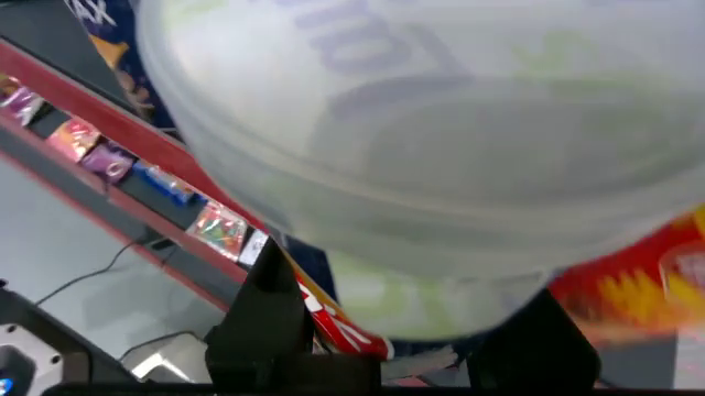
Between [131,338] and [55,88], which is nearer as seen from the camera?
[55,88]

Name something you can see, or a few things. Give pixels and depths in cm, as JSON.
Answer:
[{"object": "pale grey floor", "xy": [55, 253], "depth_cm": 121.6}]

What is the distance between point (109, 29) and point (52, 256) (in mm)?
1299

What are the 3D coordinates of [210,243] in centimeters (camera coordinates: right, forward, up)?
(-27.6, 73.1, -8.9)

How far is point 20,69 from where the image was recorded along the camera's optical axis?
41.6 centimetres

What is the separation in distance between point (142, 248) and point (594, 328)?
3.974 ft

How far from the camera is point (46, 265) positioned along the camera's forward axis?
1.202 meters

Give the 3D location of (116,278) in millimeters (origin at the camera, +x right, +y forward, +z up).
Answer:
(-764, 1194, -262)

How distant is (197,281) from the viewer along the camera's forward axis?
43.54 inches

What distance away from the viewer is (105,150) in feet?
2.692

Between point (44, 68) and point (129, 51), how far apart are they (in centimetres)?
21.4

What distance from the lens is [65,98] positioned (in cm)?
40.1

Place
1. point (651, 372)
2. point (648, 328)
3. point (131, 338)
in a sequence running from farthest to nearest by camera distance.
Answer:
point (131, 338) → point (651, 372) → point (648, 328)

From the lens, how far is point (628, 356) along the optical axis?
10.75 inches

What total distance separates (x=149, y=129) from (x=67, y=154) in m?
0.643

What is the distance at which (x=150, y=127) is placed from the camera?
14.18 inches

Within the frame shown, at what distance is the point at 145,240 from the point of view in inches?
44.51

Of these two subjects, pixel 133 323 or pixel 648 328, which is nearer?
pixel 648 328
